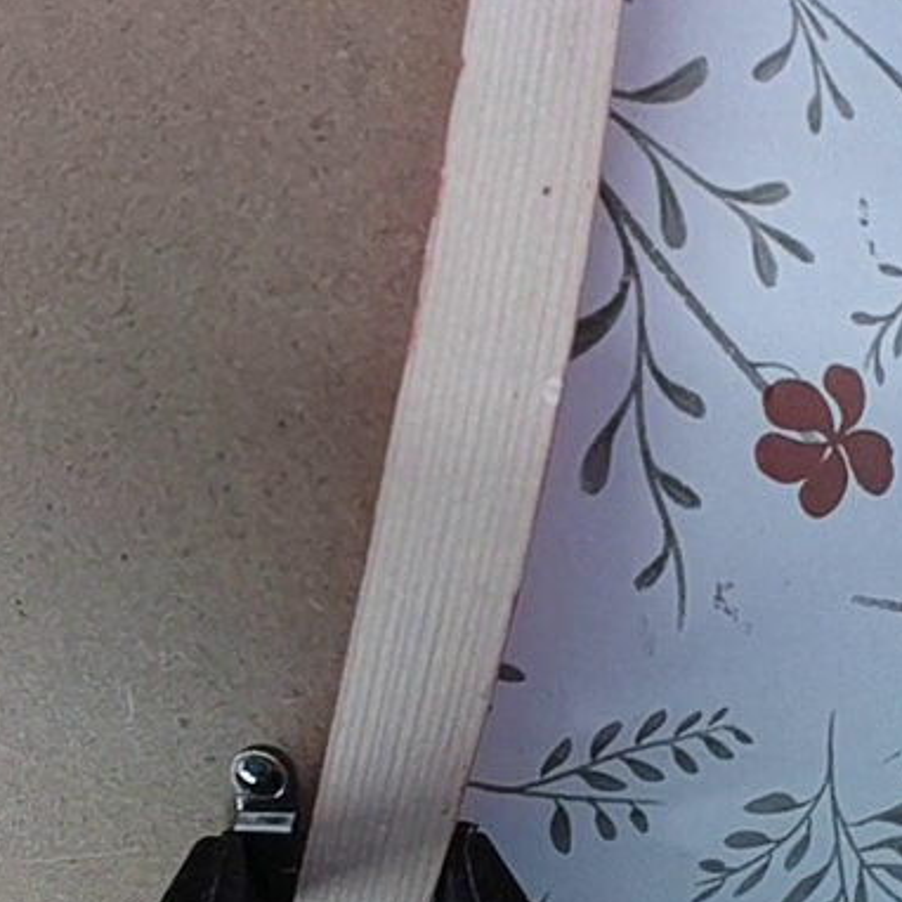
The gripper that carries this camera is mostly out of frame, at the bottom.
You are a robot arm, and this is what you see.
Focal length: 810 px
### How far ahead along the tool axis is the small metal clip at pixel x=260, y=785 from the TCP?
Only counting the approach direction, the small metal clip at pixel x=260, y=785 is forward of the fingertip plane by 0.7 cm.

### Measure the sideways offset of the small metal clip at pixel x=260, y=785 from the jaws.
I need to move sideways to line up with the small metal clip at pixel x=260, y=785, and the move is 1.0 cm to the left.

